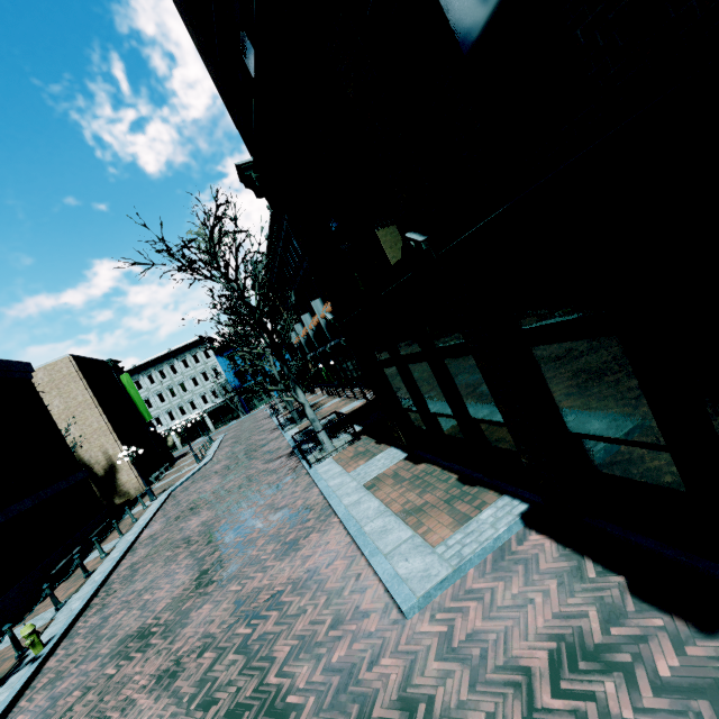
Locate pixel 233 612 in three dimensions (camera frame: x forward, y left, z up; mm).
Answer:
(6703, 2357, -4724)

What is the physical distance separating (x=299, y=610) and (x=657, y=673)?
15.6ft

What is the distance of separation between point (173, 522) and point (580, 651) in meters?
15.7

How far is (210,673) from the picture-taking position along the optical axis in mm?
5457

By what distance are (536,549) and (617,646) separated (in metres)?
1.47

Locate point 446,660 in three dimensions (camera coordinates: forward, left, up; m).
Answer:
(3.92, -0.95, -3.28)

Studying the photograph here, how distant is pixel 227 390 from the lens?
54750mm

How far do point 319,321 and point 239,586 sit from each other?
18937 millimetres

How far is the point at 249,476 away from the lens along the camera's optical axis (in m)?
16.2

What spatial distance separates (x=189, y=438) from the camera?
52625mm

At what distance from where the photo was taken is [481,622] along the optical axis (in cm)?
413

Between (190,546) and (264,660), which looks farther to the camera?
(190,546)

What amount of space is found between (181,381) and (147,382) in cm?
442

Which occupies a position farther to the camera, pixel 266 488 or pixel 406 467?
pixel 266 488

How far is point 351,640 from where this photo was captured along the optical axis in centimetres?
478

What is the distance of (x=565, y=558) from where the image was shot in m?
4.41

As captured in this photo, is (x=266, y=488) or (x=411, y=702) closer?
(x=411, y=702)

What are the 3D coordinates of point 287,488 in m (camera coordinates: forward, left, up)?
(12.17, 2.45, -4.36)

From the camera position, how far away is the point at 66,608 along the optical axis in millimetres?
10812

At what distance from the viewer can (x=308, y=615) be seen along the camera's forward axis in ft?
18.5

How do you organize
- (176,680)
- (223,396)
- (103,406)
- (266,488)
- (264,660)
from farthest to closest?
(223,396), (103,406), (266,488), (176,680), (264,660)

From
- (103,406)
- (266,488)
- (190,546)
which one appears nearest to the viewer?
(190,546)

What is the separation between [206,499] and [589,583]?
624 inches
